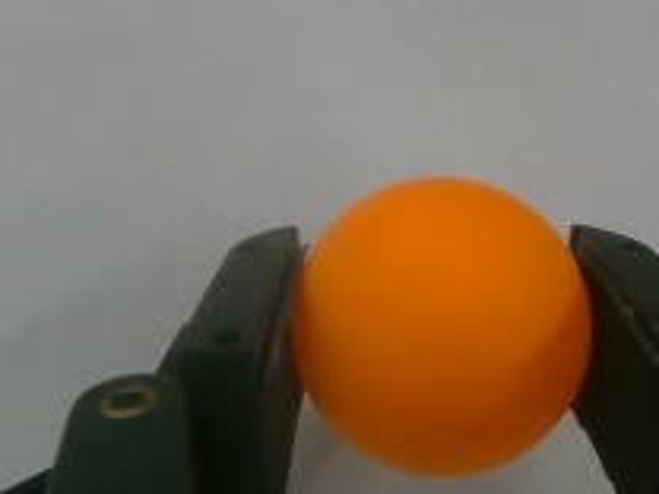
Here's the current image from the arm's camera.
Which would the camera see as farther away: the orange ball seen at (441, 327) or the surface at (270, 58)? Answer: the surface at (270, 58)
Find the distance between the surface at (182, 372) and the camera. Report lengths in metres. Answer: 0.07 metres
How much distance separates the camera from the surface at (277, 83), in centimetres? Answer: 17 centimetres
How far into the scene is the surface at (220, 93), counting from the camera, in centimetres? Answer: 17 centimetres
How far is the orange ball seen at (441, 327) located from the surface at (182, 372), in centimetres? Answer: 3 centimetres
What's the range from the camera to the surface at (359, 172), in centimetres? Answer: 16 centimetres
